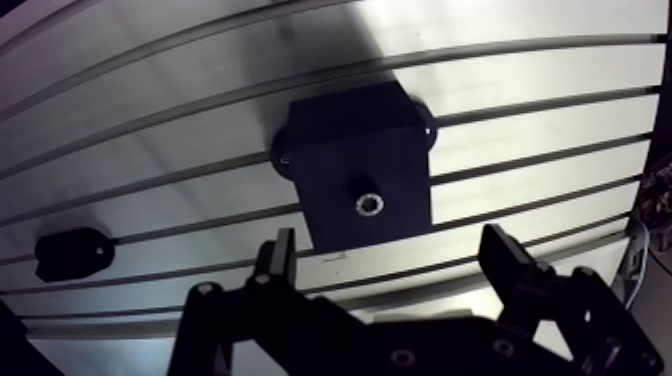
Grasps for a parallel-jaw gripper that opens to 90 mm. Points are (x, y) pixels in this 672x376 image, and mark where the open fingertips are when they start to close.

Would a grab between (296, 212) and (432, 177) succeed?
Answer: Yes

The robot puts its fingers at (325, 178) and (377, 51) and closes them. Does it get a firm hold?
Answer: No

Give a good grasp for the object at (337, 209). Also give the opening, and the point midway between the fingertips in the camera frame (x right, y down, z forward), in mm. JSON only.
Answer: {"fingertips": [[288, 188], [433, 159]], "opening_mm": 90, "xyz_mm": [24, -11, 230]}

